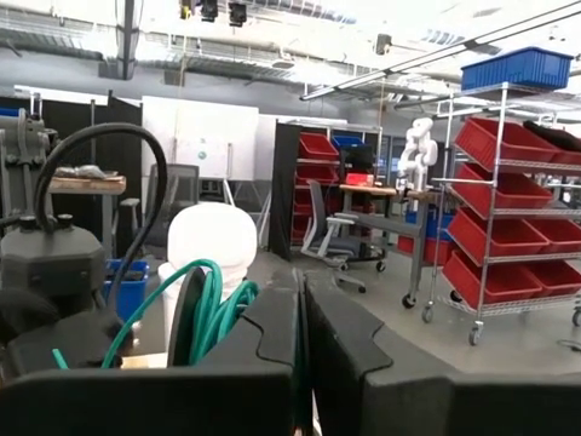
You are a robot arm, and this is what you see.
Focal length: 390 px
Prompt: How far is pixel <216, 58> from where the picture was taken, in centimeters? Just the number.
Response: 512.5

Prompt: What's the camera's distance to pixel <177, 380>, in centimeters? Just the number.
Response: 3.4

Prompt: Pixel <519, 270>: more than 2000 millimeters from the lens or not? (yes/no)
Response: Yes.

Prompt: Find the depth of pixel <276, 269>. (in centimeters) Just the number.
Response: 416.9

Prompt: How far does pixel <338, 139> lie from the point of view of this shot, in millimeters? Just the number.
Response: 4982

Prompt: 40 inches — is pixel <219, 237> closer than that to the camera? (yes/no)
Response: No.

